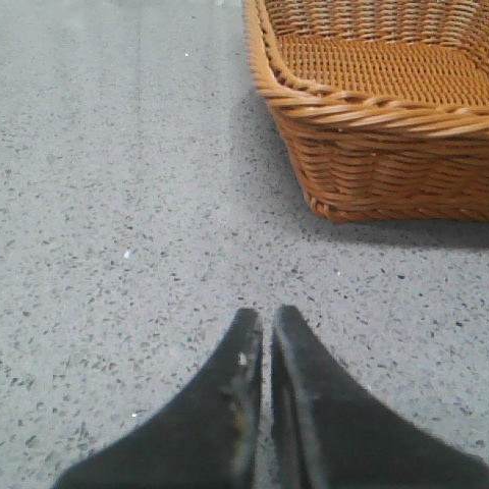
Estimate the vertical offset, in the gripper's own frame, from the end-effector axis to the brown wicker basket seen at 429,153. Up 0.029 meters
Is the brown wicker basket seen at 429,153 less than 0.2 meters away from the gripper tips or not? Yes
